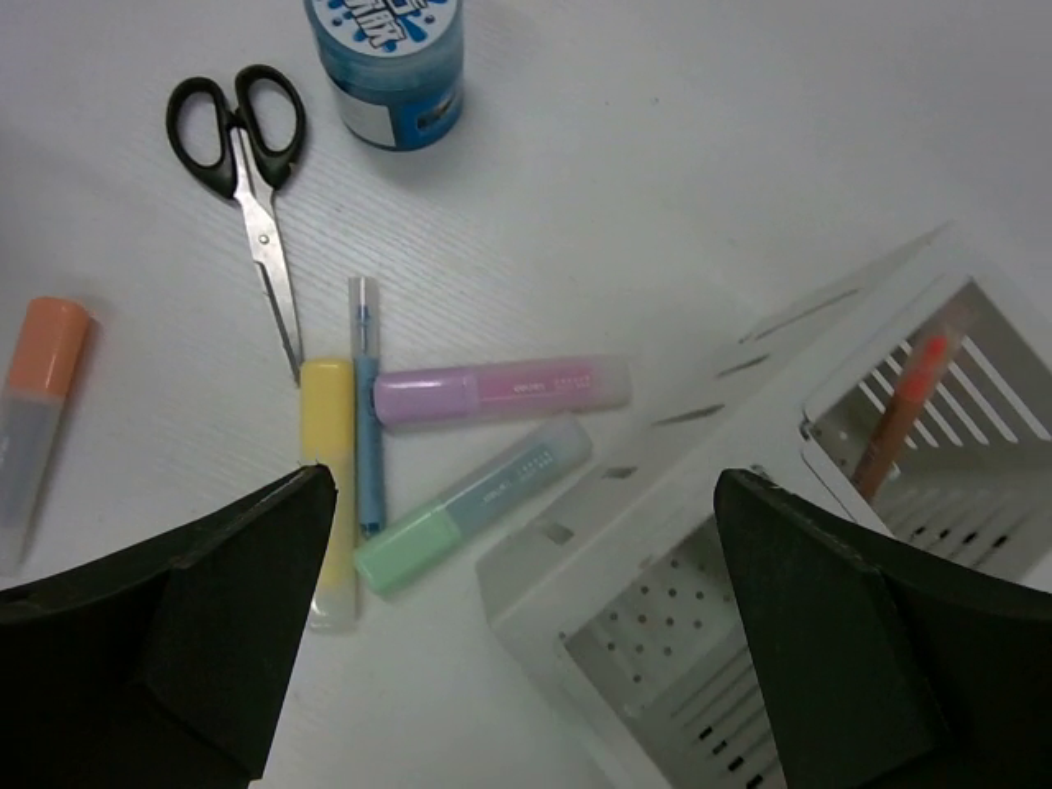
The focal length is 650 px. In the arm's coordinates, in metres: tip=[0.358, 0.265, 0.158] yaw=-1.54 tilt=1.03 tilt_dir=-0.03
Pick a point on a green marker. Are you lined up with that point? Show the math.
Green marker: pixel (469, 505)
Going straight down, the gripper lands at: (495, 491)
Error right in the picture: about -0.012 m
Error up in the picture: about -0.006 m
Picture right, in the arm's axes = (cos(yaw), sin(yaw)) = (cos(-1.54), sin(-1.54)) = (0.031, -1.000)
Picture up, in the arm's axes = (-sin(yaw), cos(yaw)) = (1.000, 0.031)
Move = error right * picture right + error up * picture up = -0.012 * (0.031, -1.000) + (-0.006) * (1.000, 0.031) = (-0.006, 0.012) m
New position = tip + move = (0.358, 0.265) + (-0.006, 0.012) = (0.352, 0.277) m
Distance to move = sqrt((-0.006)^2 + 0.012^2) = 0.013 m
Lined up (within 0.02 m)? 0.013 < 0.02, so yes
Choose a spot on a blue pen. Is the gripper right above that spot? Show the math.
Blue pen: pixel (367, 411)
Going straight down, the gripper lands at: (495, 491)
Error right in the picture: about -0.058 m
Error up in the picture: about 0.036 m
Picture right, in the arm's axes = (cos(yaw), sin(yaw)) = (cos(-1.54), sin(-1.54)) = (0.031, -1.000)
Picture up, in the arm's axes = (-sin(yaw), cos(yaw)) = (1.000, 0.031)
Move = error right * picture right + error up * picture up = -0.058 * (0.031, -1.000) + 0.036 * (1.000, 0.031) = (0.034, 0.059) m
New position = tip + move = (0.358, 0.265) + (0.034, 0.059) = (0.392, 0.324) m
Distance to move = sqrt(0.034^2 + 0.059^2) = 0.068 m
Lined up (within 0.02 m)? 0.068 >= 0.02, so no
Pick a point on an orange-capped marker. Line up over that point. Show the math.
Orange-capped marker: pixel (33, 428)
Going straight down, the gripper lands at: (495, 491)
Error right in the picture: about -0.200 m
Error up in the picture: about 0.028 m
Picture right, in the arm's axes = (cos(yaw), sin(yaw)) = (cos(-1.54), sin(-1.54)) = (0.031, -1.000)
Picture up, in the arm's axes = (-sin(yaw), cos(yaw)) = (1.000, 0.031)
Move = error right * picture right + error up * picture up = -0.200 * (0.031, -1.000) + 0.028 * (1.000, 0.031) = (0.022, 0.201) m
New position = tip + move = (0.358, 0.265) + (0.022, 0.201) = (0.380, 0.466) m
Distance to move = sqrt(0.022^2 + 0.201^2) = 0.202 m
Lined up before moving (within 0.02 m)? 0.202 >= 0.02, so no
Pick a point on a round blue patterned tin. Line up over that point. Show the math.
Round blue patterned tin: pixel (388, 51)
Going straight down, the gripper lands at: (495, 491)
Error right in the picture: about -0.045 m
Error up in the picture: about 0.170 m
Picture right, in the arm's axes = (cos(yaw), sin(yaw)) = (cos(-1.54), sin(-1.54)) = (0.031, -1.000)
Picture up, in the arm's axes = (-sin(yaw), cos(yaw)) = (1.000, 0.031)
Move = error right * picture right + error up * picture up = -0.045 * (0.031, -1.000) + 0.170 * (1.000, 0.031) = (0.169, 0.050) m
New position = tip + move = (0.358, 0.265) + (0.169, 0.050) = (0.527, 0.315) m
Distance to move = sqrt(0.169^2 + 0.050^2) = 0.176 m
Lined up before moving (within 0.02 m)? 0.176 >= 0.02, so no
